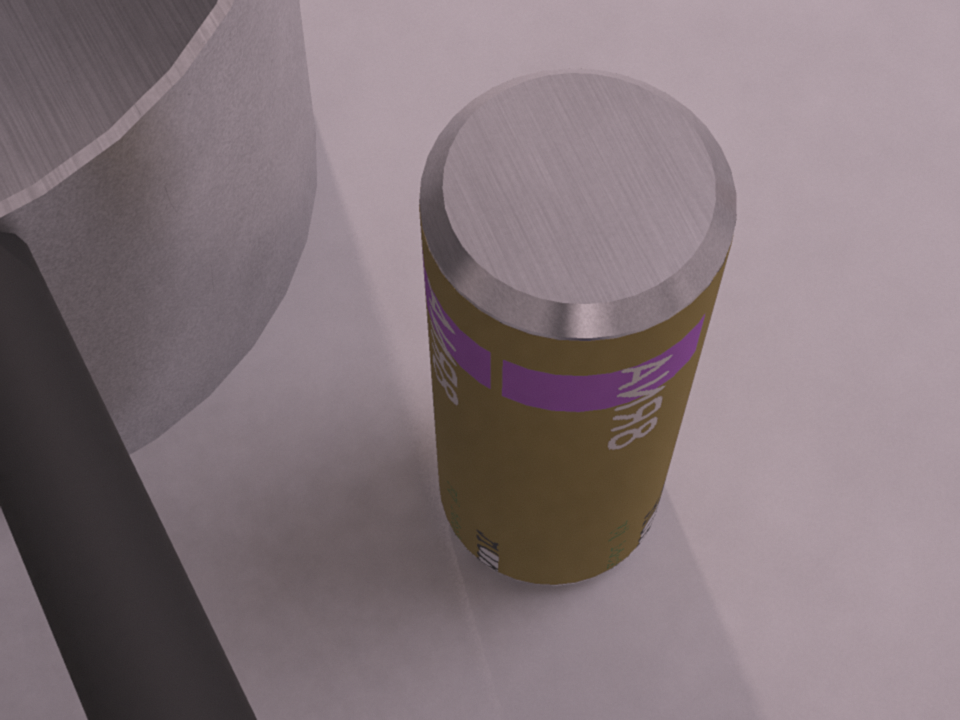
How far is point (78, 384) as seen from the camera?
10.12 inches

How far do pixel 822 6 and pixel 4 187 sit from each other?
232 mm

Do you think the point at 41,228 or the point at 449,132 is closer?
the point at 449,132

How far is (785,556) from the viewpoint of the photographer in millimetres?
366

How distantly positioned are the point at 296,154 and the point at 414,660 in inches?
4.86

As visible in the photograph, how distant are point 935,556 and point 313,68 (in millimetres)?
210

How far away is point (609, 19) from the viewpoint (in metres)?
0.437

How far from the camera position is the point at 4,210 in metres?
0.275

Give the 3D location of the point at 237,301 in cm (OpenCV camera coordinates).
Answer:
(-5.8, -1.4, 36.7)

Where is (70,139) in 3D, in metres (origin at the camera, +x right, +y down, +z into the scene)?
(-0.110, -0.059, 0.415)

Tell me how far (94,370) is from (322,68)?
0.132 metres

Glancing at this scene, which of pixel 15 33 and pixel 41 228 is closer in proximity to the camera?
pixel 41 228

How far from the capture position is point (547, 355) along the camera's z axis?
0.830 ft

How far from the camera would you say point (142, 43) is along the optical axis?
1.408 feet

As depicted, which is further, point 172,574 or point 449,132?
point 449,132

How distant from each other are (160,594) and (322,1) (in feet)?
0.825

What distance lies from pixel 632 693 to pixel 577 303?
5.45 inches

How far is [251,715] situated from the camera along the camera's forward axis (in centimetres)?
22.4

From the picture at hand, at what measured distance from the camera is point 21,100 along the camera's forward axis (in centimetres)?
42.1

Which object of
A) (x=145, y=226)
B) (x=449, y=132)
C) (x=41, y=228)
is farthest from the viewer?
(x=145, y=226)

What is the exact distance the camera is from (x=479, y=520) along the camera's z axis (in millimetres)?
337

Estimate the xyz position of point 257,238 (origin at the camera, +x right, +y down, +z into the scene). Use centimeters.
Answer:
(-5.2, -2.8, 36.1)

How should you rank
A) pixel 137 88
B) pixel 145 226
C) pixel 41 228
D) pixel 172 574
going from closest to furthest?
pixel 172 574
pixel 41 228
pixel 145 226
pixel 137 88
